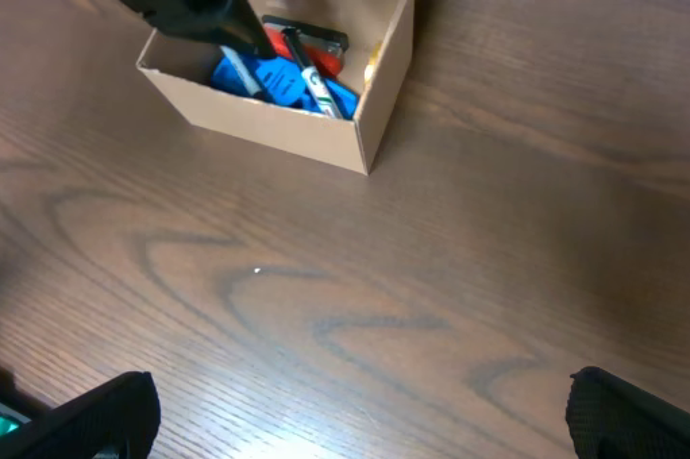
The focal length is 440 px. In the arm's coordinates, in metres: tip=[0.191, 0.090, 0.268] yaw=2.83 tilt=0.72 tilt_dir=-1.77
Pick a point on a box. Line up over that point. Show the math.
Box: at (177, 61)
Going straight down, the gripper lands at: (393, 377)
Gap right in the image ~ -0.187 m
Gap up in the image ~ 0.272 m
Image right, in the arm's axes = (cos(yaw), sin(yaw)) = (cos(2.83), sin(2.83)) = (-0.952, 0.307)
Image up, in the arm's axes = (-sin(yaw), cos(yaw)) = (-0.307, -0.952)
Move = gap right * image right + gap up * image up = -0.187 * (-0.952, 0.307) + 0.272 * (-0.307, -0.952) = (0.095, -0.316) m
Goal = tip + move = (0.191, 0.090) + (0.095, -0.316) = (0.286, -0.226) m
Distance to move = sqrt(0.095**2 + (-0.316)**2) = 0.330 m
Lined up to begin with (within 0.02 m)? 0.330 >= 0.02, so no
